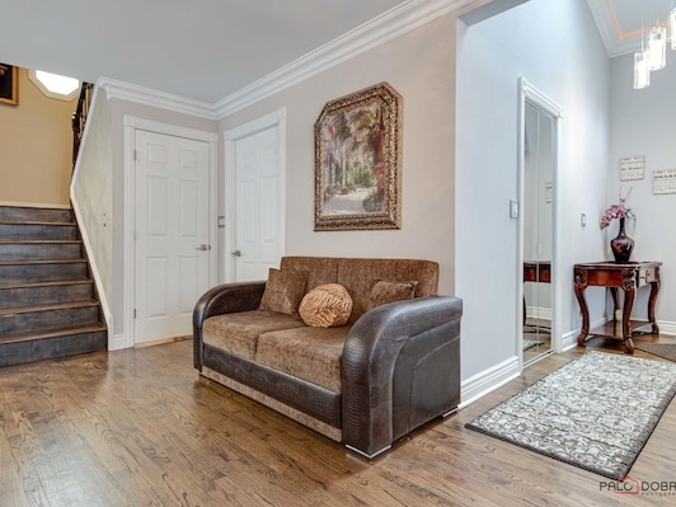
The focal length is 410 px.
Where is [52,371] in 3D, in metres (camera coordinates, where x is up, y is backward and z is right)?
(-0.91, -3.01, -2.20)

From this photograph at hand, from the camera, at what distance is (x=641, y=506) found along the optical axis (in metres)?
1.58

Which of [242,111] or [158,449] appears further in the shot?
[242,111]

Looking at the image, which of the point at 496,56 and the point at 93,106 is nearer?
the point at 496,56

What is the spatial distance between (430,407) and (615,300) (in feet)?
11.2

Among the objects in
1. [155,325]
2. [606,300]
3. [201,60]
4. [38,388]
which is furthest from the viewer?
[606,300]

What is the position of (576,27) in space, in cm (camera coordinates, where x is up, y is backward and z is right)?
(223, -414, 234)

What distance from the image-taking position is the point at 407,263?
2557 mm

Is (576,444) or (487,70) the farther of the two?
(487,70)

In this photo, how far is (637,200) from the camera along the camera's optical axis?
4.72m

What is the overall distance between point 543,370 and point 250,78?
3.45 m

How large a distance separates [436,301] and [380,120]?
1327mm

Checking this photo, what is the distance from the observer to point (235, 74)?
357 cm

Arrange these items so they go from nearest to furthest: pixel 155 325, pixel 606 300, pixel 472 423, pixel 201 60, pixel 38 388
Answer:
pixel 472 423 → pixel 38 388 → pixel 201 60 → pixel 155 325 → pixel 606 300

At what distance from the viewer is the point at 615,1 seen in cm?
446

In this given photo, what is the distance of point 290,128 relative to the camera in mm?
3515

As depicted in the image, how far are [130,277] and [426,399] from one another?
2957mm

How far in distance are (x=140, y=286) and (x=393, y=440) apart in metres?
2.93

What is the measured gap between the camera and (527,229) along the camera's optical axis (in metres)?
3.41

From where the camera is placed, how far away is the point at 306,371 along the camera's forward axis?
2051mm

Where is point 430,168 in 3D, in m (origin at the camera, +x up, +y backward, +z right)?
(0.52, -2.54, 0.56)

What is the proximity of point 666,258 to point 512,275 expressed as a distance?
2807 millimetres

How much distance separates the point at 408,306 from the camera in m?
2.02
